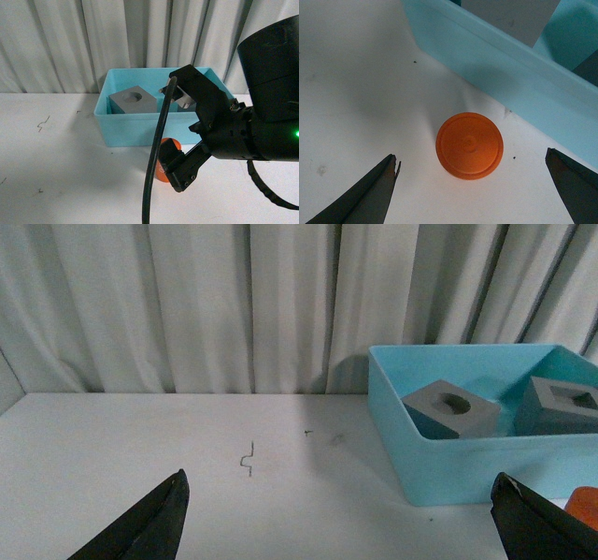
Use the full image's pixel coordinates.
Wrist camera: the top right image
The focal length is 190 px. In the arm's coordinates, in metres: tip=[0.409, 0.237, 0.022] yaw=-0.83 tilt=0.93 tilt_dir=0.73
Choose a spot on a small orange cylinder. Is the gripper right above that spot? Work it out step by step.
Small orange cylinder: pixel (469, 145)
Where the gripper would land: (460, 162)
Gap right in the picture ≈ 0.007 m
Gap up in the picture ≈ 0.010 m
Picture right, in the arm's axes = (cos(yaw), sin(yaw)) = (cos(-0.83), sin(-0.83)) = (0.675, -0.738)
Picture up, in the arm's axes = (-sin(yaw), cos(yaw)) = (0.738, 0.675)
Move = gap right × picture right + gap up × picture up = 0.007 × (0.675, -0.738) + 0.010 × (0.738, 0.675) = (0.012, 0.002) m
Target = tip + move = (0.409, 0.237) + (0.012, 0.002) = (0.421, 0.239) m
Length of the move = √(0.012² + 0.002²) = 0.012 m
Lined up (within 0.02 m)? 0.012 < 0.02, so yes
